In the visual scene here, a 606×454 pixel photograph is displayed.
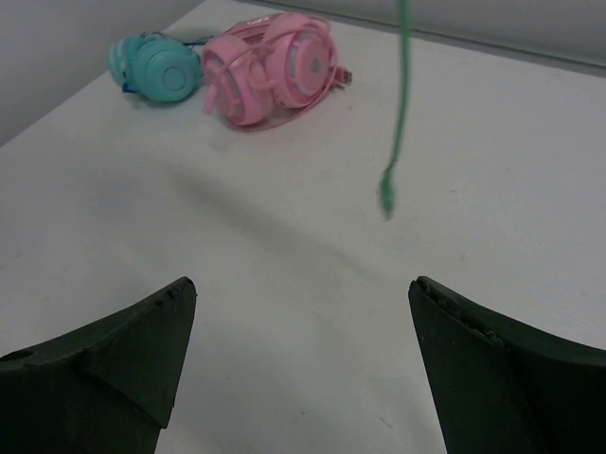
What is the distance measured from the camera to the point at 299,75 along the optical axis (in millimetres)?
420

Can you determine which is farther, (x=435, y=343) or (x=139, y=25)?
(x=139, y=25)

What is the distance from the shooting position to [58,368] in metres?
0.066

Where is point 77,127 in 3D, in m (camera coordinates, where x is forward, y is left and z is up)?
(0.577, 0.361, 0.160)

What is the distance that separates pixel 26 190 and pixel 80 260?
188 mm

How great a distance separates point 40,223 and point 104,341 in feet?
1.580

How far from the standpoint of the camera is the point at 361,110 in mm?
454

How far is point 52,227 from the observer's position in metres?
0.455

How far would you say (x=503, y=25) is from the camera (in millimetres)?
496

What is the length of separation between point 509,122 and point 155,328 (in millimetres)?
411

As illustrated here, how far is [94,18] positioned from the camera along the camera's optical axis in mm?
700

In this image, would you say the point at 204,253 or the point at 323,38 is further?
the point at 323,38

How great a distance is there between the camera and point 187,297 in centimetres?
13.7

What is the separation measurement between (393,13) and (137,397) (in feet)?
2.136

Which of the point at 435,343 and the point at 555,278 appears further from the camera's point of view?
the point at 555,278

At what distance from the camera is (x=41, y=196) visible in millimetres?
497

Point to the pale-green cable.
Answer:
(388, 195)

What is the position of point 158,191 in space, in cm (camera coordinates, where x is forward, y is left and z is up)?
(45.1, 18.1, 4.6)
